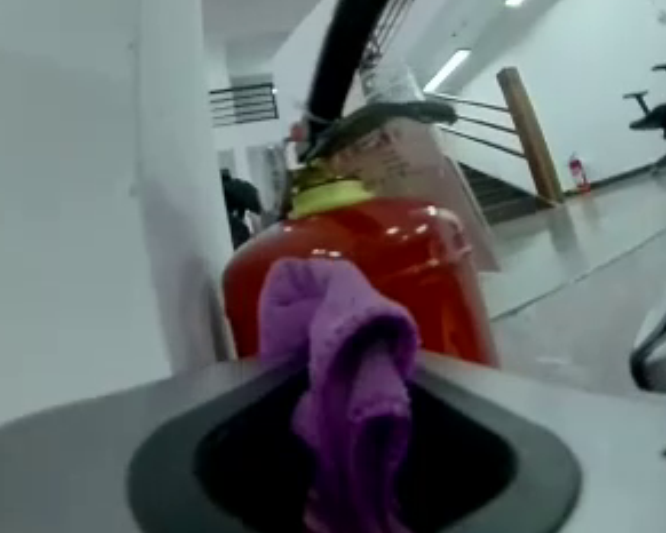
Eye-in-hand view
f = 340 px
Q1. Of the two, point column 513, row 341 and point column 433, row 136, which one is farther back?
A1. Point column 513, row 341

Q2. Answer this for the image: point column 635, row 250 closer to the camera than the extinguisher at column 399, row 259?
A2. No

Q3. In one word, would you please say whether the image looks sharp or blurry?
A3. Blurry

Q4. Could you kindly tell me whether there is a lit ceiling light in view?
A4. Yes, there is.

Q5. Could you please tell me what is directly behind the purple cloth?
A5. A large red fire extinguisher

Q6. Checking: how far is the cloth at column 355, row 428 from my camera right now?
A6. 9 cm

